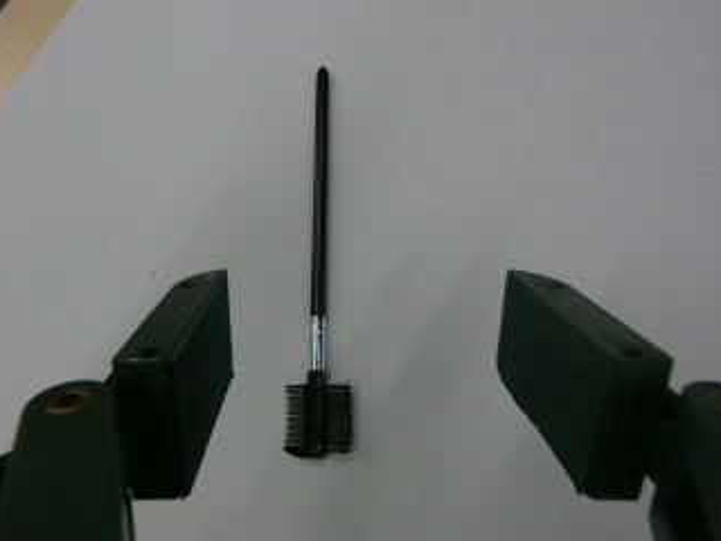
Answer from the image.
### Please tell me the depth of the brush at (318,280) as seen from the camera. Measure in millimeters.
around 190 mm

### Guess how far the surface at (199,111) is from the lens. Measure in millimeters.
around 233 mm

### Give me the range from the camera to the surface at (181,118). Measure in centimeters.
around 23.3 cm

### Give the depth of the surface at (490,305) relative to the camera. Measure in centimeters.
around 17.7 cm

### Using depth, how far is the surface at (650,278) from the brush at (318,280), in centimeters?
around 11.5 cm

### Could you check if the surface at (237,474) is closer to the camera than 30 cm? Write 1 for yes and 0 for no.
1

